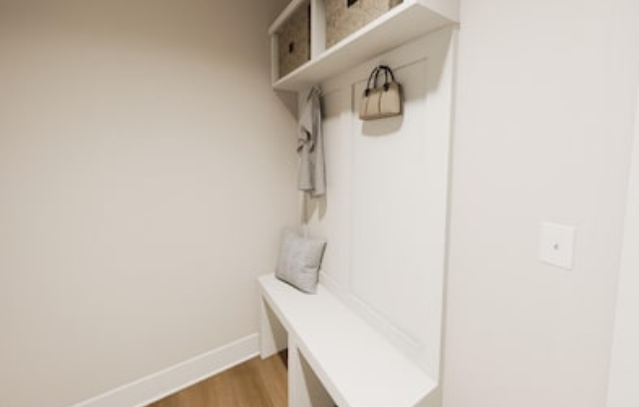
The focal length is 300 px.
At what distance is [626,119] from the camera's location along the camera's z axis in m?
0.74

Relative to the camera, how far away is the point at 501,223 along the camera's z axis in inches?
41.3

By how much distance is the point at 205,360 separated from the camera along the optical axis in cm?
213

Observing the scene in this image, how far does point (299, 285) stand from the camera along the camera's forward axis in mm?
2038

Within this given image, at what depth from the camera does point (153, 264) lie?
1.85 meters

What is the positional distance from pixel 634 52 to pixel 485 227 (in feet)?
2.01

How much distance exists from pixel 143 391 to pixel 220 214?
3.70ft

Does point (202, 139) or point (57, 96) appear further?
point (202, 139)

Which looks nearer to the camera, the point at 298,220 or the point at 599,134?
the point at 599,134

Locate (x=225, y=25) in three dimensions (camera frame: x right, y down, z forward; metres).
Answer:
(-0.63, -1.18, 1.81)

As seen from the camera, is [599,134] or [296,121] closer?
[599,134]

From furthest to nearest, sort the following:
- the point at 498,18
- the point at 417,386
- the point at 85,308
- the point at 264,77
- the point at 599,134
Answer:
the point at 264,77 > the point at 85,308 > the point at 417,386 > the point at 498,18 > the point at 599,134

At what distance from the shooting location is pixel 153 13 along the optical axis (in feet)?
5.16

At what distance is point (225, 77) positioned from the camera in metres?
1.87

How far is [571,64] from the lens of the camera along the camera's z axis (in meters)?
0.81

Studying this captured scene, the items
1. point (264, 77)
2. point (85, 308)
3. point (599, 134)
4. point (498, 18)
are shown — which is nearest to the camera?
point (599, 134)

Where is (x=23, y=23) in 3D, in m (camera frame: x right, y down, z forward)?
(-1.41, -0.87, 1.29)

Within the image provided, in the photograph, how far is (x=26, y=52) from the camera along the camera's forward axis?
4.31ft

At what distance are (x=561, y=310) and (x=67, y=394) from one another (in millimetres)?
2314

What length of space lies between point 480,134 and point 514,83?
0.62 ft

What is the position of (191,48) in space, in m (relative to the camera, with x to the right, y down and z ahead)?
(-0.80, -0.98, 1.72)

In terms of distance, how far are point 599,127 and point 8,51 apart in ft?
7.55

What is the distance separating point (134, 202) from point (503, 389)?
75.7 inches
